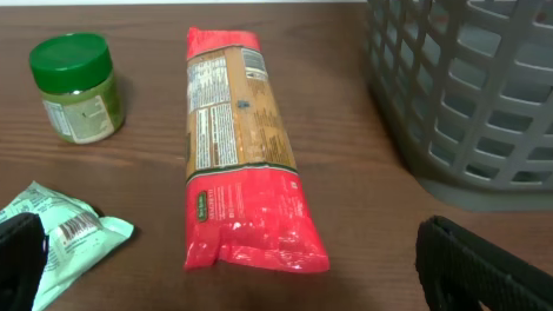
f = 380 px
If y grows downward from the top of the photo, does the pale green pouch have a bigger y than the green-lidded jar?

yes

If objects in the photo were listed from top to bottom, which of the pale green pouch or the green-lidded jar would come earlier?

the green-lidded jar

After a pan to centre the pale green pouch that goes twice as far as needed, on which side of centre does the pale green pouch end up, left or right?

right

